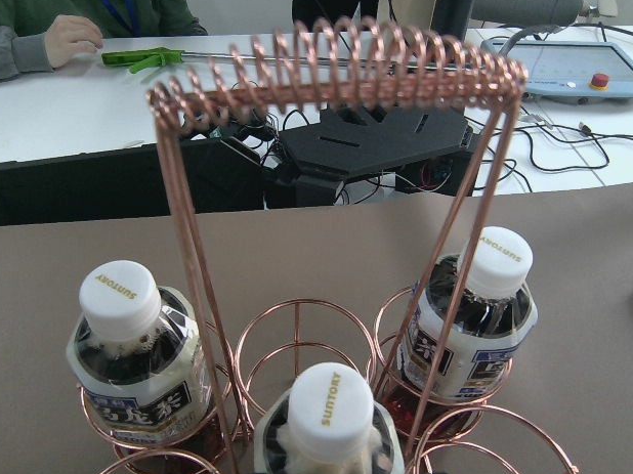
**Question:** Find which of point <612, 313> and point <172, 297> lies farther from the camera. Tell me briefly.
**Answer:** Point <612, 313>, I'd say.

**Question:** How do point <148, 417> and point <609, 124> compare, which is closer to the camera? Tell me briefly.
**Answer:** Closer: point <148, 417>

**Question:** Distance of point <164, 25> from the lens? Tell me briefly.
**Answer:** It's roughly 110 centimeters from the lens.

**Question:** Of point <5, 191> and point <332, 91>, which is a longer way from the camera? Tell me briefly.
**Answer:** Point <5, 191>, it's more distant.

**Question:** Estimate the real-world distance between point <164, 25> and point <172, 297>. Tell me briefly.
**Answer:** Around 104 centimeters.

